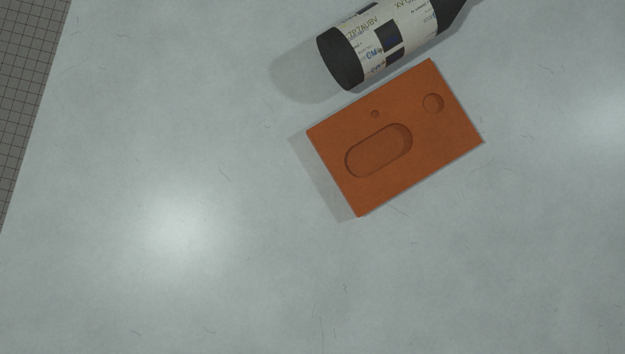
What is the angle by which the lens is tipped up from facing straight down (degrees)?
5 deg.
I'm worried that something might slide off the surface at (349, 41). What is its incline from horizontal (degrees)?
4 deg.
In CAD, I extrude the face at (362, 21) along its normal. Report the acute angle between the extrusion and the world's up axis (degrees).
24 deg.
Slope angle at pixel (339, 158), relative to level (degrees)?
0 deg.
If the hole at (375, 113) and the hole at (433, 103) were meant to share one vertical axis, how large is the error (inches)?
2.0 in.
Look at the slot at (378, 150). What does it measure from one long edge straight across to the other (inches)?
1.2 in.
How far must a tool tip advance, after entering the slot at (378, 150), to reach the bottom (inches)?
0.3 in.
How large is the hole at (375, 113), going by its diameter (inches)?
0.3 in.
